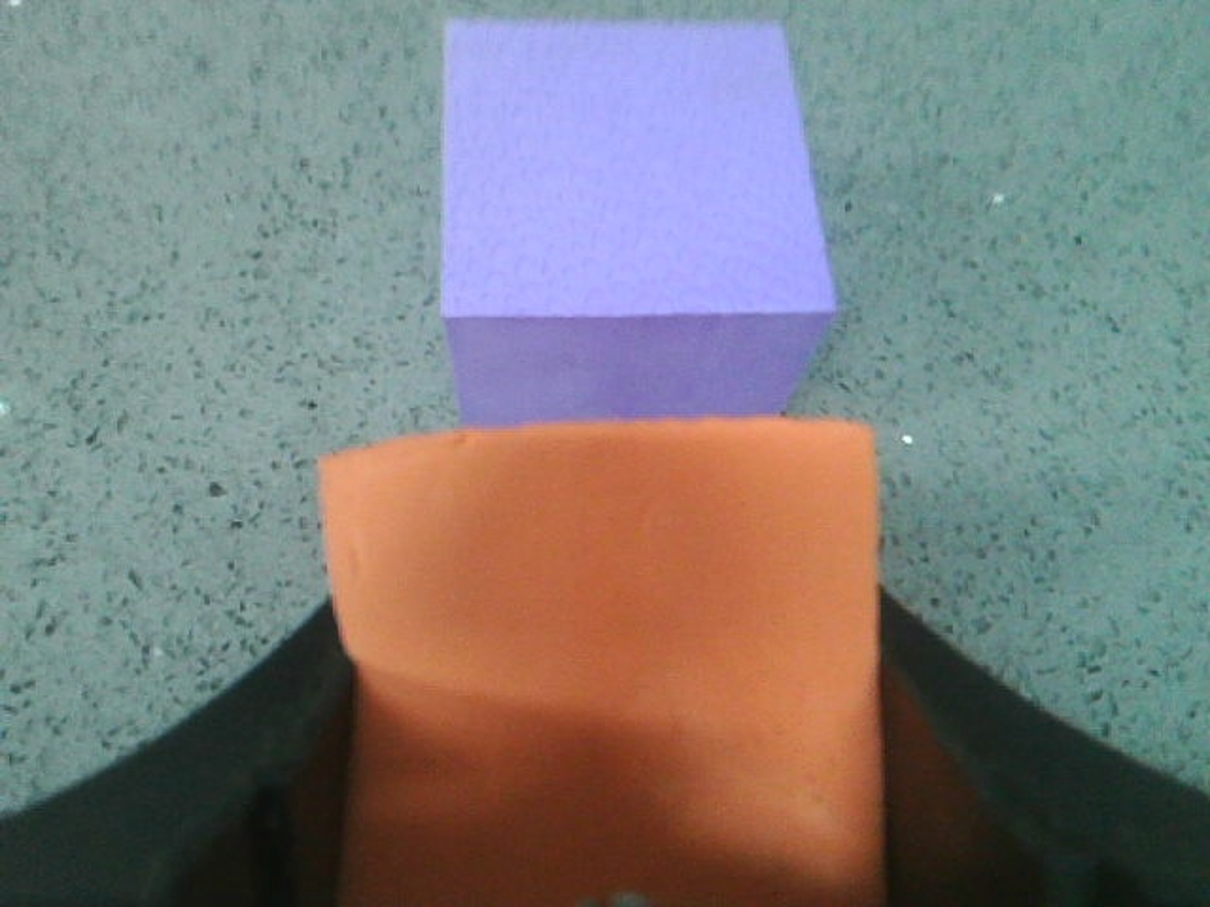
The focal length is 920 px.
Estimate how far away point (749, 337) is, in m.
0.146
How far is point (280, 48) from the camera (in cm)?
23.8
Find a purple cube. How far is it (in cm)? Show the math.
Pixel: (636, 259)
Opposite edges: (443, 222), (819, 222)
Apparent span = 819 - 443 = 376 px
True span: about 5.9 cm
Depth = focal length * true span / apparent span = 920 * 5.9 / 376 = 14.4 cm
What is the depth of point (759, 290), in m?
0.142
